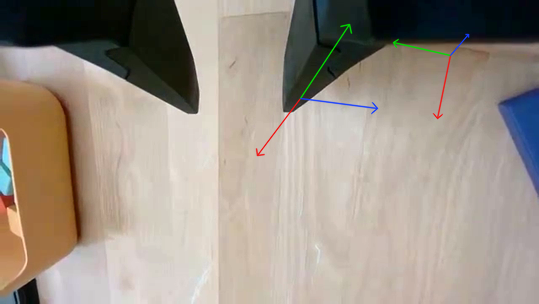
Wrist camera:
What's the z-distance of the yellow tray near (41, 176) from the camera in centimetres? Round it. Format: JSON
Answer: {"answer_cm": 24}
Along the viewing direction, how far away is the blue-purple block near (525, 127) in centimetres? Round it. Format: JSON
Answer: {"answer_cm": 11}
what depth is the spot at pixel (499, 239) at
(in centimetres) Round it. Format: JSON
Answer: {"answer_cm": 13}
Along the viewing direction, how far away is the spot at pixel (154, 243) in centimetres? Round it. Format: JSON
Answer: {"answer_cm": 24}
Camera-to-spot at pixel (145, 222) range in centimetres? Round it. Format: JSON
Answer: {"answer_cm": 24}
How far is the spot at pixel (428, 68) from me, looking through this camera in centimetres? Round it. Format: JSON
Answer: {"answer_cm": 13}
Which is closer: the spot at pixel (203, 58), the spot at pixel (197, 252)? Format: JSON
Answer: {"answer": "spot at pixel (203, 58)"}
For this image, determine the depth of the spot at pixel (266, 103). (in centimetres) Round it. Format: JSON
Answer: {"answer_cm": 17}
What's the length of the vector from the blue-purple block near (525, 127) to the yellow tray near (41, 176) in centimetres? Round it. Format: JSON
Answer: {"answer_cm": 33}
